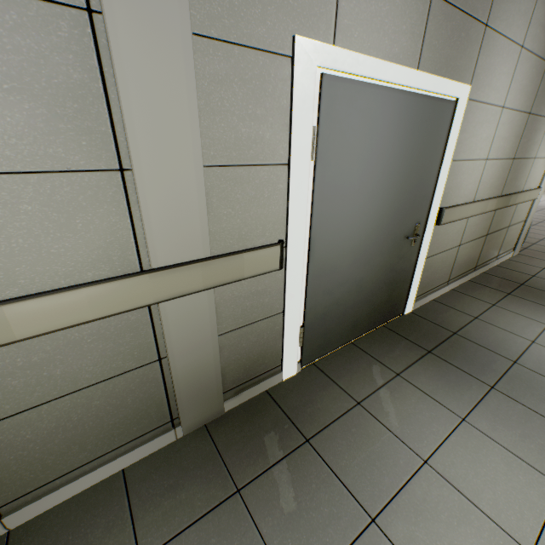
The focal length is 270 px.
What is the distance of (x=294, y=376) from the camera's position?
2.24m

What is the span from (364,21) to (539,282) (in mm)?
4379

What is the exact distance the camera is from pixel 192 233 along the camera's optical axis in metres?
1.33

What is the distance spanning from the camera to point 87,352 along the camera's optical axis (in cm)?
126

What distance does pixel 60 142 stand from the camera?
959mm

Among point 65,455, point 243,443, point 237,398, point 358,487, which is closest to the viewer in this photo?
point 65,455

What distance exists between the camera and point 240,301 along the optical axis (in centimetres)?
169

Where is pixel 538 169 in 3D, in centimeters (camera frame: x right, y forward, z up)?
(397, 407, 155)

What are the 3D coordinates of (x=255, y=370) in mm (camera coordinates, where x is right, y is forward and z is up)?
(-127, 1990, -712)

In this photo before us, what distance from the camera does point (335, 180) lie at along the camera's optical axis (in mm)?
1765

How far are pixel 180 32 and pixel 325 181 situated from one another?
1.03 metres

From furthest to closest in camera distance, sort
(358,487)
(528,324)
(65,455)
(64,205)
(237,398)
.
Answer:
(528,324)
(237,398)
(358,487)
(65,455)
(64,205)

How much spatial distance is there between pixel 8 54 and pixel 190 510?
2.01 meters

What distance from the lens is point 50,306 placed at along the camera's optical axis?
1.08 meters

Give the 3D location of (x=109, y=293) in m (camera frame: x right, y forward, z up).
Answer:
(-0.71, 1.18, -0.09)

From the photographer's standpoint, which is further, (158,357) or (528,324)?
(528,324)

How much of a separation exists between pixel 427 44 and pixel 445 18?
233 mm

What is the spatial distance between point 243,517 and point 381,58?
268 centimetres

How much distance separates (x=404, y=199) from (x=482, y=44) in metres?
1.35

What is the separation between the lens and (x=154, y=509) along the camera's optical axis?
141 centimetres

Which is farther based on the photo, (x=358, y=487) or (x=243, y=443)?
(x=243, y=443)

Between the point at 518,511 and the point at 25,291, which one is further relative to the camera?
the point at 518,511

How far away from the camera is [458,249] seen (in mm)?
3396
